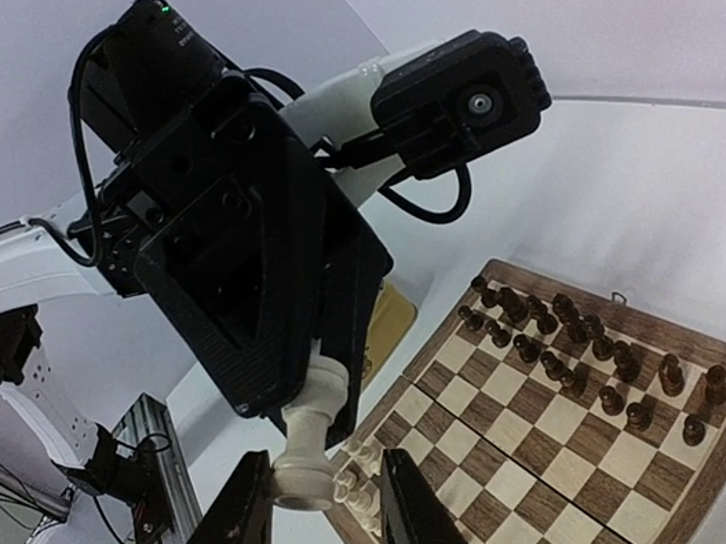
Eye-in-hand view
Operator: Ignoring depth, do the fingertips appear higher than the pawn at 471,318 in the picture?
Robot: No
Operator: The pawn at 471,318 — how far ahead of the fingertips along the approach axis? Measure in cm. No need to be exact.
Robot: 26 cm
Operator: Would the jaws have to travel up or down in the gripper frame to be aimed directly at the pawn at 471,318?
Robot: Down
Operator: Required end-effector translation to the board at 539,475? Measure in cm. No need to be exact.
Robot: Right by 15 cm; down by 19 cm; forward by 11 cm
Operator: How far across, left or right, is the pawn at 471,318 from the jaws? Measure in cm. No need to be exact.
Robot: Right by 13 cm
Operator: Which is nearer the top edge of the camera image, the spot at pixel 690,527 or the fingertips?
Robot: The fingertips
